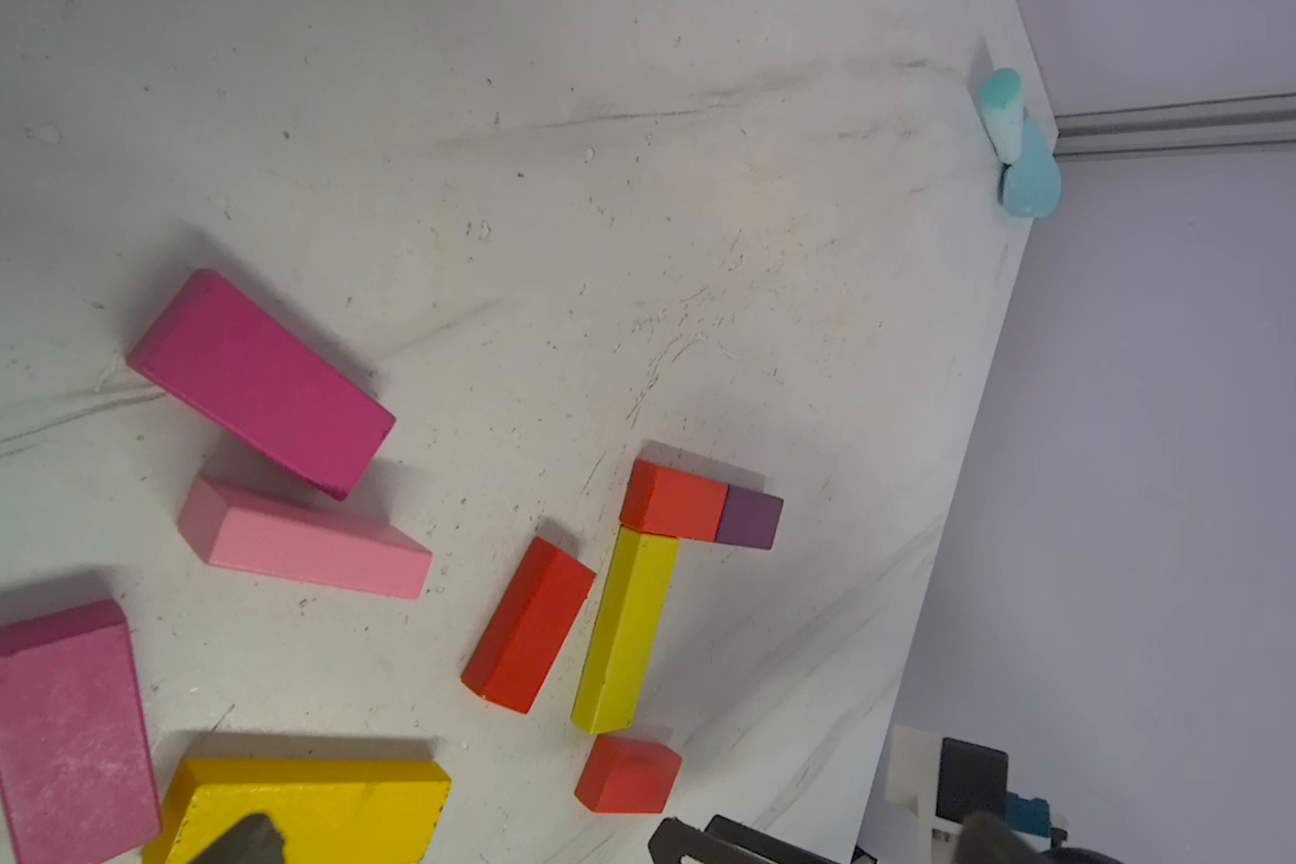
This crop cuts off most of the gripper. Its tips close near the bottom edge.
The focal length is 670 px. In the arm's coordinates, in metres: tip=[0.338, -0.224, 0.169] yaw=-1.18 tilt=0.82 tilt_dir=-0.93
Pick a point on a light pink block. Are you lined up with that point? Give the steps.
Light pink block: pixel (265, 536)
Where the gripper would land if it went straight down: (289, 581)
Error right in the image ≈ -0.004 m
Error up in the image ≈ 0.012 m
Image right, in the arm's axes = (cos(yaw), sin(yaw)) = (cos(-1.18), sin(-1.18)) = (0.381, -0.925)
Image up, in the arm's axes = (-sin(yaw), cos(yaw)) = (0.925, 0.381)
Move = error right × image right + error up × image up = -0.004 × (0.381, -0.925) + 0.012 × (0.925, 0.381) = (0.010, 0.008) m
Goal = tip + move = (0.338, -0.224) + (0.010, 0.008) = (0.348, -0.216) m
Distance to move = √(0.010² + 0.008²) = 0.013 m
Lined up (within 0.02 m)? 0.013 < 0.02, so yes
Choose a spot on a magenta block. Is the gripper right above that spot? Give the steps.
Magenta block: pixel (52, 669)
Where the gripper would land if it went straight down: (289, 581)
Error right in the image ≈ -0.048 m
Error up in the image ≈ -0.009 m
Image right, in the arm's axes = (cos(yaw), sin(yaw)) = (cos(-1.18), sin(-1.18)) = (0.381, -0.925)
Image up, in the arm's axes = (-sin(yaw), cos(yaw)) = (0.925, 0.381)
Move = error right × image right + error up × image up = -0.048 × (0.381, -0.925) + (-0.009) × (0.925, 0.381) = (-0.027, 0.041) m
Goal = tip + move = (0.338, -0.224) + (-0.027, 0.041) = (0.311, -0.183) m
Distance to move = √((-0.027)² + 0.041²) = 0.049 m
Lined up (within 0.02 m)? 0.049 ≥ 0.02, so no
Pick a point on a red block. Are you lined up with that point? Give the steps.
Red block: pixel (525, 636)
Where the gripper would land if it went straight down: (289, 581)
Error right in the image ≈ 0.086 m
Error up in the image ≈ -0.056 m
Image right, in the arm's axes = (cos(yaw), sin(yaw)) = (cos(-1.18), sin(-1.18)) = (0.381, -0.925)
Image up, in the arm's axes = (-sin(yaw), cos(yaw)) = (0.925, 0.381)
Move = error right × image right + error up × image up = 0.086 × (0.381, -0.925) + (-0.056) × (0.925, 0.381) = (-0.019, -0.101) m
Goal = tip + move = (0.338, -0.224) + (-0.019, -0.101) = (0.319, -0.325) m
Distance to move = √((-0.019)² + (-0.101)²) = 0.103 m
Lined up (within 0.02 m)? 0.103 ≥ 0.02, so no
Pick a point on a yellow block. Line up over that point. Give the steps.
Yellow block: pixel (645, 552)
Where the gripper would land if it went straight down: (289, 581)
Error right in the image ≈ 0.155 m
Error up in the image ≈ -0.044 m, after correcting for the viewing angle (in raw pixels, the point is above the landing spot)
Image right, in the arm's axes = (cos(yaw), sin(yaw)) = (cos(-1.18), sin(-1.18)) = (0.381, -0.925)
Image up, in the arm's axes = (-sin(yaw), cos(yaw)) = (0.925, 0.381)
Move = error right × image right + error up × image up = 0.155 × (0.381, -0.925) + (-0.044) × (0.925, 0.381) = (0.018, -0.160) m
Goal = tip + move = (0.338, -0.224) + (0.018, -0.160) = (0.356, -0.384) m
Distance to move = √(0.018² + (-0.160)²) = 0.161 m
Lined up before the move (within 0.02 m)? 0.161 ≥ 0.02, so no
